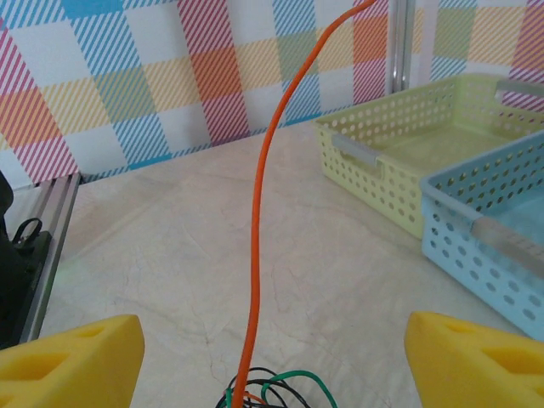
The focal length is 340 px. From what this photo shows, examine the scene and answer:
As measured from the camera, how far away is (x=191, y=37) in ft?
1.975

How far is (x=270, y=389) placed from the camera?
23.9 centimetres

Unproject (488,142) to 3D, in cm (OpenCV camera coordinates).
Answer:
(32.9, -9.4, 49.4)

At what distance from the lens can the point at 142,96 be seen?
2.037 ft

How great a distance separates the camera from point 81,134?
61.5 cm

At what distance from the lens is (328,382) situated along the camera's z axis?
0.786 ft

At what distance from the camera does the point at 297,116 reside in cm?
75.4

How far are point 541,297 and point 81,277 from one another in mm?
426

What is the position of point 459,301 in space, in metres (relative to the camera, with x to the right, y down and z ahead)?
(0.161, 0.081, 0.279)

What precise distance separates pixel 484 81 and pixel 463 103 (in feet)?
0.150

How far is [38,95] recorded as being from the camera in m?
0.562

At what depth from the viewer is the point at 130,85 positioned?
60.4cm

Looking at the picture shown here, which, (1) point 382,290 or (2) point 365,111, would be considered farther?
(2) point 365,111

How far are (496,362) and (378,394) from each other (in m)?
0.189

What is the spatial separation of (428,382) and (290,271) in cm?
25.9

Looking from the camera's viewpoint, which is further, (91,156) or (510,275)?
(91,156)

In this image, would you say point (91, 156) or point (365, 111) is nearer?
point (365, 111)
